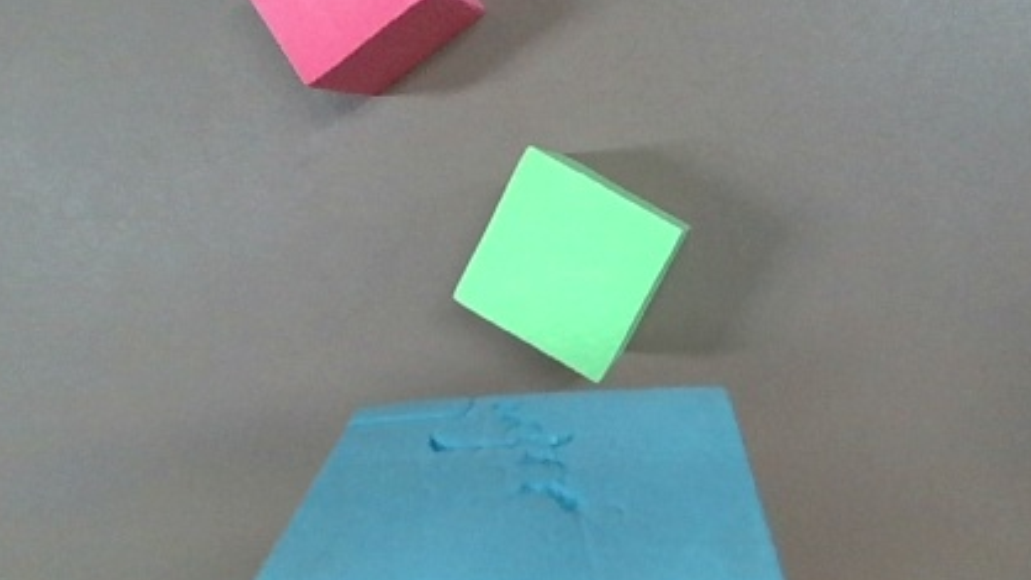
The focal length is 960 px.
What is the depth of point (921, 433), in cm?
37.2
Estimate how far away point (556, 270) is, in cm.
32.8
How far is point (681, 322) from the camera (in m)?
0.383
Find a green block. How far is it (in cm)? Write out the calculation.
Position in the image: (568, 265)
Edges: (522, 340), (612, 184)
Size in the image = √((612 - 522)² + (340 - 184)²) = 180 px
Real size ≈ 6.3 cm
Distance = focal length · real size / size in the image = 960 · 6.3 / 180 = 33.6 cm
